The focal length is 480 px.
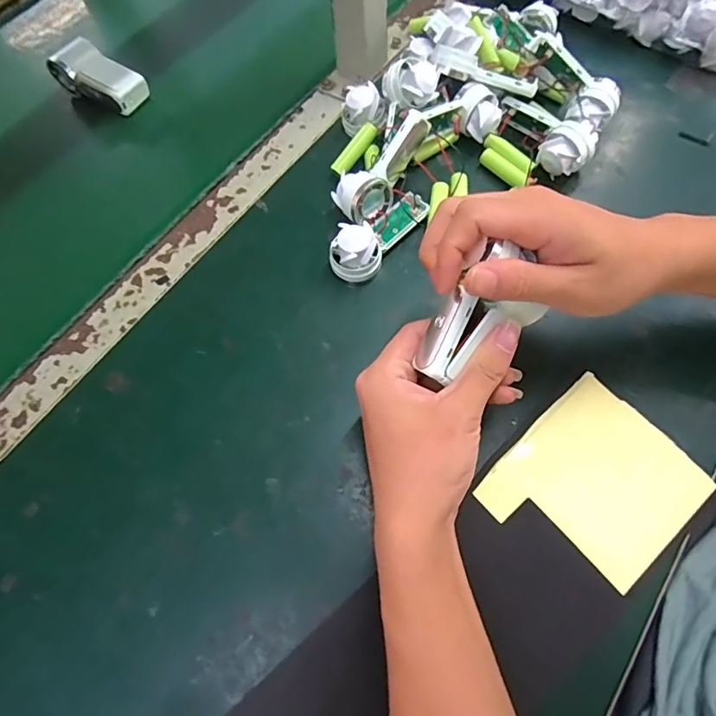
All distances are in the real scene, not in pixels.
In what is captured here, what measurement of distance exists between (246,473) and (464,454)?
15.4 centimetres

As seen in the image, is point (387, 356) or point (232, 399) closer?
point (387, 356)

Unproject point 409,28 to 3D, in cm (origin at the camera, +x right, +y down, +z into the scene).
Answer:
(5.3, -33.8, 49.6)

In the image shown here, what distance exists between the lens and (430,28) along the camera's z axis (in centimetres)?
42.7

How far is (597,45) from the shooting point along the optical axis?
48.2 centimetres

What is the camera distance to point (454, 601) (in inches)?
9.51

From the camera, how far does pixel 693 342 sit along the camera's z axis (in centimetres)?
35.4

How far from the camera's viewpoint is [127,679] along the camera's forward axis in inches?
11.23

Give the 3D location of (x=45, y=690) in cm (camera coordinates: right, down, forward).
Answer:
(-18.4, 19.5, 28.5)

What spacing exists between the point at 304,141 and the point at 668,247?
320 mm

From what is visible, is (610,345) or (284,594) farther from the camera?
(610,345)

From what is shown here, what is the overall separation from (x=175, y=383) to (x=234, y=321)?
0.064m

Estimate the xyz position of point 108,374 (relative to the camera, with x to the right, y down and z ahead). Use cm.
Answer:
(-18.6, 1.3, 36.1)

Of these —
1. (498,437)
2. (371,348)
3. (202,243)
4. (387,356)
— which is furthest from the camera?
(202,243)

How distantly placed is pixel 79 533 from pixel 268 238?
0.258m

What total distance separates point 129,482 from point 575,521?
0.970ft

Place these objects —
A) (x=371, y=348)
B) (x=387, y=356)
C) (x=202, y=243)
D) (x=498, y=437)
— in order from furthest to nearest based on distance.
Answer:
(x=202, y=243) > (x=371, y=348) > (x=498, y=437) > (x=387, y=356)

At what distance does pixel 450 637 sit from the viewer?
0.758 ft

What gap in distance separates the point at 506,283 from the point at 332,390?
0.150m

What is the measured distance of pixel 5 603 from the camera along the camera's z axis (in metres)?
0.306

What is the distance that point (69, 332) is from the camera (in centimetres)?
38.1

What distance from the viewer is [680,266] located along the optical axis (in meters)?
0.258
